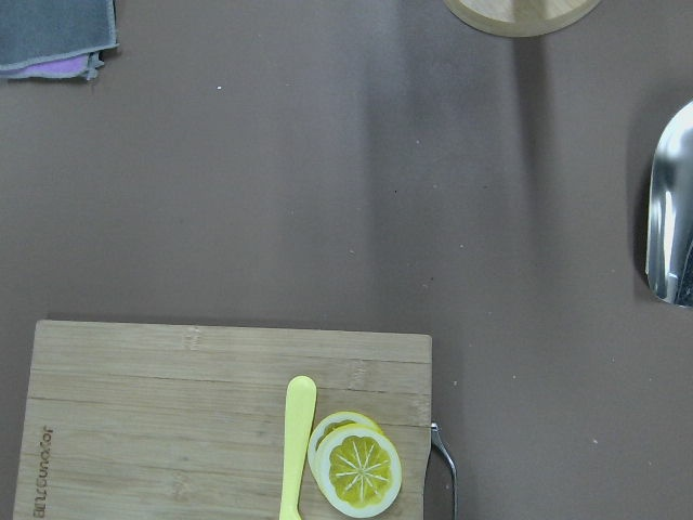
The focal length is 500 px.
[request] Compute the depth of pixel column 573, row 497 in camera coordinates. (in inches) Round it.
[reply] That's 14 inches.
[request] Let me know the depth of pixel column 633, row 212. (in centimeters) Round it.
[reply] Roughly 37 centimeters.
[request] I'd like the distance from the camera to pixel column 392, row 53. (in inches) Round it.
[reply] The depth is 17 inches.
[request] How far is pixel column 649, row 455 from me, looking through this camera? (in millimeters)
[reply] That's 346 millimeters.
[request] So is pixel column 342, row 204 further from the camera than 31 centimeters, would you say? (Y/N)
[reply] Y.
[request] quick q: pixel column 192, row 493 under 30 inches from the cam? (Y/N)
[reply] Y.
